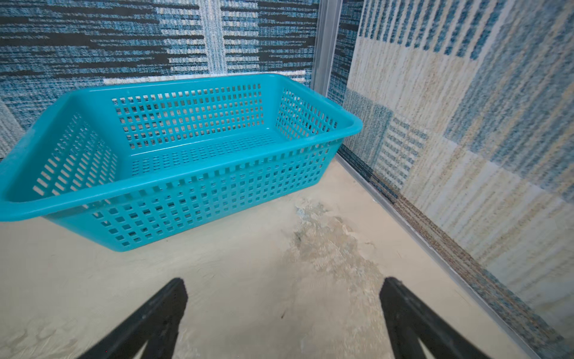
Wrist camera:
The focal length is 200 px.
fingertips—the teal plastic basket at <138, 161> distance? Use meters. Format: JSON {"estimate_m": 0.365}
